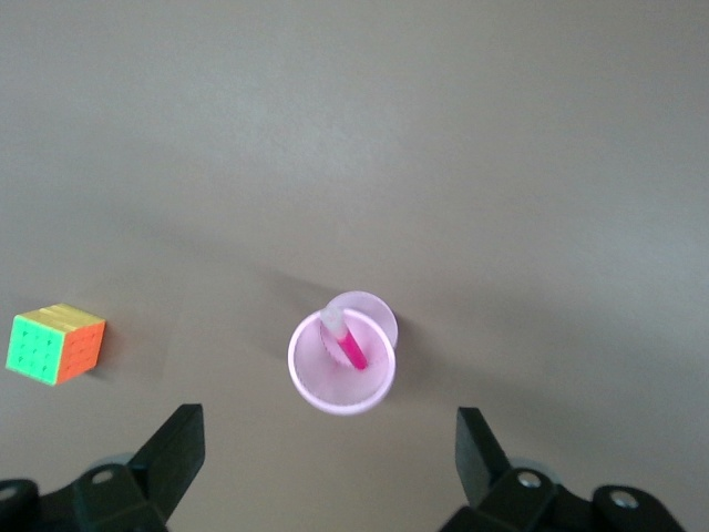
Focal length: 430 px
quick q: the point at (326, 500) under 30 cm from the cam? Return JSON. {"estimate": false}
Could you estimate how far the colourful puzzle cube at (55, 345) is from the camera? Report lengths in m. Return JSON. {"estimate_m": 0.440}
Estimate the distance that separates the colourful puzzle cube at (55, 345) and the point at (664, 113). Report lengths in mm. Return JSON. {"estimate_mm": 627}
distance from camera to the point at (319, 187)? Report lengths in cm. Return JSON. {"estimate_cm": 43.4}
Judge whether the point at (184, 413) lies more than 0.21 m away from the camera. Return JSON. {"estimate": false}
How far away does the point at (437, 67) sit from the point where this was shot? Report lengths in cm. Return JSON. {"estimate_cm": 40.4}
